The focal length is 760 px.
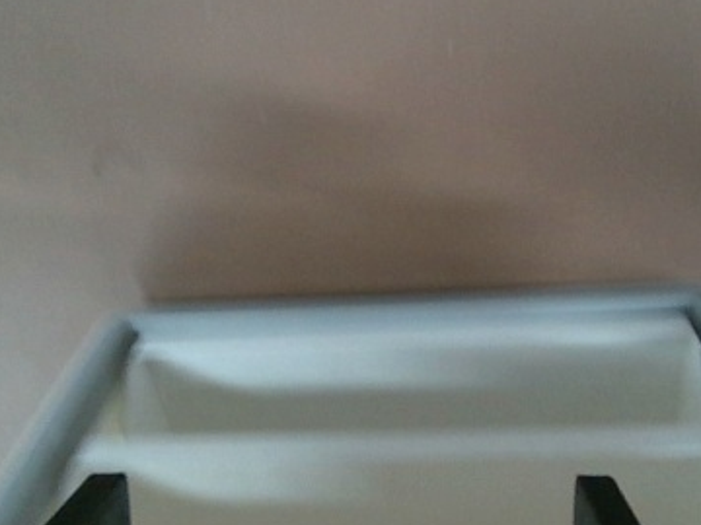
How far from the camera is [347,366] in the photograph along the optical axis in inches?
13.65

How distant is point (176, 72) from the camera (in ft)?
1.001

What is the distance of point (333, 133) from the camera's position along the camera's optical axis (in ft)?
1.017

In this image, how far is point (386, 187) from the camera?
1.052 ft

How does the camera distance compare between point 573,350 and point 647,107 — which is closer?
point 647,107

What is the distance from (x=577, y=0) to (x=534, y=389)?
167mm

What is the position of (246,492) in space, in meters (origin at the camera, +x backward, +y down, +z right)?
(-0.296, 0.088, -0.039)

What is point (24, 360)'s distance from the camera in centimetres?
40.8

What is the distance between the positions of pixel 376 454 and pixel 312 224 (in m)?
0.107

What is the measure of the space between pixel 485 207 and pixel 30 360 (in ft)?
0.832

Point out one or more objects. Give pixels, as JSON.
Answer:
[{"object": "cream tray fronts", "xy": [394, 518]}]

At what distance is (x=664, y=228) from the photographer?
1.024 ft

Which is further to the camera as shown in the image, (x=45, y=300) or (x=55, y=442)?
(x=45, y=300)

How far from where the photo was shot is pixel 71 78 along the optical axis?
313mm

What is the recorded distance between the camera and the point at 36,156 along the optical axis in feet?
1.105

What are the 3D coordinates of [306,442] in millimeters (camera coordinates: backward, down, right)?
(-287, 67, -16)

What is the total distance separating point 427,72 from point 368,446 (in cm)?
14.4

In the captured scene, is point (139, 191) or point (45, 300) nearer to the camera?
point (139, 191)
